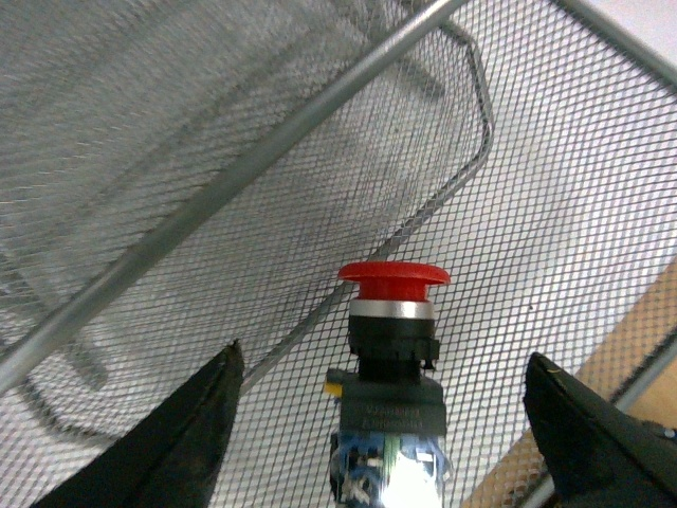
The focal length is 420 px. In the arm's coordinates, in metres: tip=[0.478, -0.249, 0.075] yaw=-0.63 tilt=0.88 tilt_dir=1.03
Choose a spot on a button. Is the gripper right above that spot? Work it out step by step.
Button: at (391, 361)
Where the gripper would land: (375, 361)
Error right in the picture ≈ 0.005 m
Error up in the picture ≈ 0.000 m
Picture right, in the arm's axes = (cos(yaw), sin(yaw)) = (cos(-0.63), sin(-0.63)) = (0.808, -0.589)
Picture up, in the arm's axes = (-sin(yaw), cos(yaw)) = (0.589, 0.808)
Move = error right × picture right + error up × picture up = 0.005 × (0.808, -0.589) + 0.000 × (0.589, 0.808) = (0.004, -0.003) m
Goal = tip + move = (0.478, -0.249) + (0.004, -0.003) = (0.482, -0.252) m
Distance to move = √(0.004² + (-0.003)²) = 0.005 m
Lined up (within 0.02 m)? 0.005 < 0.02, so yes
